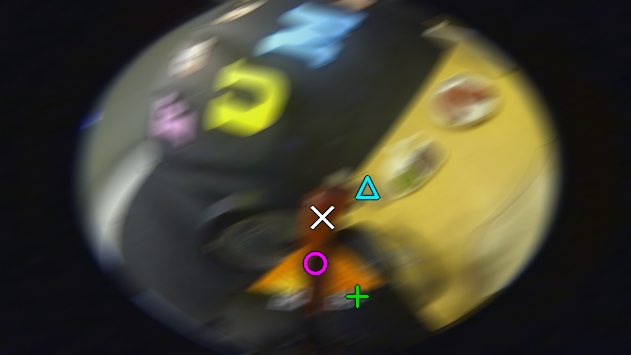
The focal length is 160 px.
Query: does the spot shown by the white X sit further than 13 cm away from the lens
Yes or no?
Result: no
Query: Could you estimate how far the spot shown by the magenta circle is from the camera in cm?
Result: The spot shown by the magenta circle appears at a camera distance of 11 cm.
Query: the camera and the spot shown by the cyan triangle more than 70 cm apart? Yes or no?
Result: no
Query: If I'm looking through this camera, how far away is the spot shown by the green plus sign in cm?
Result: Measured from the camera, the spot shown by the green plus sign is 6 cm away.
